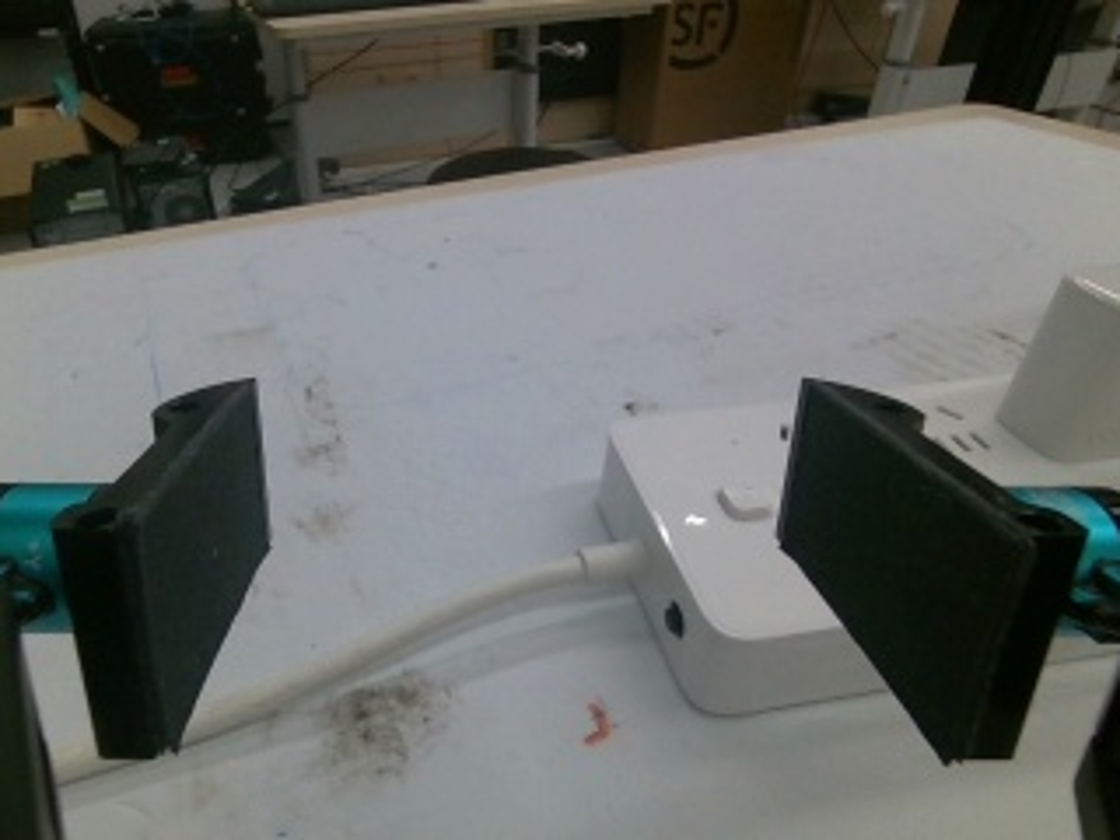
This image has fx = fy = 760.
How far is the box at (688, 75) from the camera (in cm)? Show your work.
True size ≈ 57.4 cm
Edge pixels: (621, 75), (792, 75)
Size in pixels = 792 − 621 = 171 px
Distance from the camera = focal length × true size ÷ size in pixels = 760 × 57.4 ÷ 171 = 255.1 cm
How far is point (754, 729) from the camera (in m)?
0.19
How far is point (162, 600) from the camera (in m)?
0.07
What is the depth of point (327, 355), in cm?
33.3
